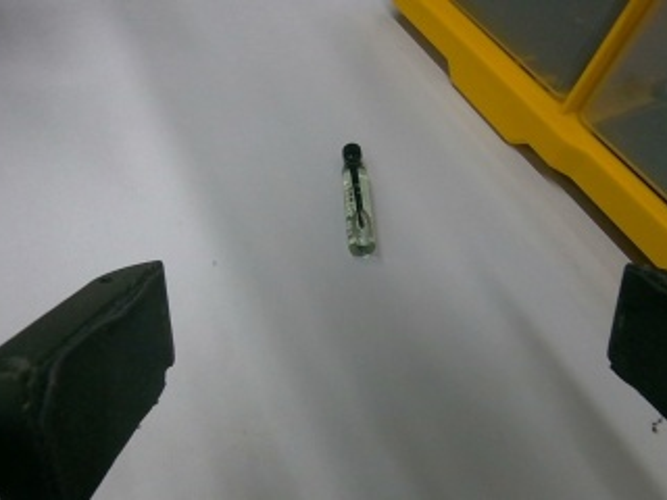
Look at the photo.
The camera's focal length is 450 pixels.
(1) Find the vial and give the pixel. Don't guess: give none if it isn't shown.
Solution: (359, 196)
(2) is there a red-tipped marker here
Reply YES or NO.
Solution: NO
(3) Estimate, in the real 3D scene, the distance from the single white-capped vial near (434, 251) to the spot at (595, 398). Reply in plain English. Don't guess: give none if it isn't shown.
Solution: none
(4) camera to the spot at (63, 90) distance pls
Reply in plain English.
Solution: Seen from the camera, the spot at (63, 90) lies at a depth of 20.0 centimeters.
